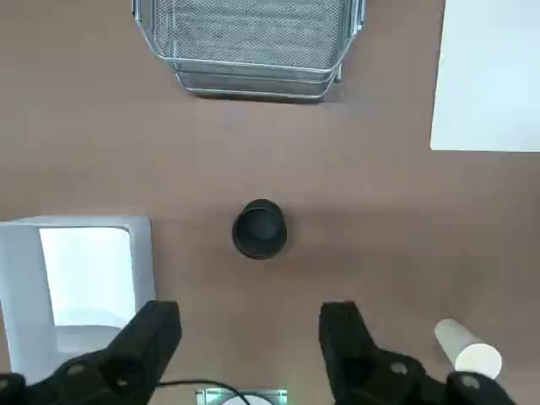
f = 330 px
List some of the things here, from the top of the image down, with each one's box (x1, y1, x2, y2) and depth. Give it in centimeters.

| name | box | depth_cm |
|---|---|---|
| metal mesh basket | [132, 0, 364, 99] | 43.0 |
| white board | [430, 0, 540, 152] | 57.6 |
| black cup | [232, 199, 287, 260] | 63.1 |
| white plastic bin | [0, 216, 155, 383] | 66.3 |
| white cylinder | [435, 319, 503, 379] | 55.3 |

